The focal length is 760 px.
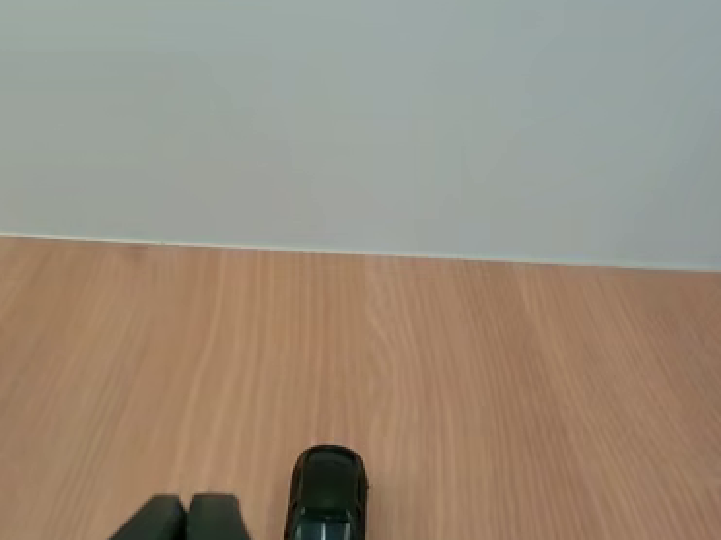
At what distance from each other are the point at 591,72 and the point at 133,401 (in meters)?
0.265

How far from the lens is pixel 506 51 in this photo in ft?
1.228

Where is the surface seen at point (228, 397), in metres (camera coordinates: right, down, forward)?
(-0.058, 0.055, 0.321)

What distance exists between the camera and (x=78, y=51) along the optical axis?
1.204ft

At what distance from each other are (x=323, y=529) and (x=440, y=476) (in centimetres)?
6.5

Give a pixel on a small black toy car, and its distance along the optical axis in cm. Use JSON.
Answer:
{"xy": [323, 535], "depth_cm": 24.2}

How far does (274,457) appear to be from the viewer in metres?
0.293

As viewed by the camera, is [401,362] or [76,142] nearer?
[401,362]

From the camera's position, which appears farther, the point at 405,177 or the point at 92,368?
the point at 405,177

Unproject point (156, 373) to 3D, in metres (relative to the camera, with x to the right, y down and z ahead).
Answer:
(-0.092, 0.047, 0.329)

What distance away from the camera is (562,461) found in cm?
30.7

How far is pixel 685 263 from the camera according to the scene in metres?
0.440

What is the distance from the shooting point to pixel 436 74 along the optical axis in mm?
379

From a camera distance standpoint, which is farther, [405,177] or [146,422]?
[405,177]

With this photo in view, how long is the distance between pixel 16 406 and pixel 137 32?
18.7 cm

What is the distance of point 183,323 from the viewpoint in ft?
1.190

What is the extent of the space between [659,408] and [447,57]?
0.188m

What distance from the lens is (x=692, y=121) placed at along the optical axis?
39.6cm
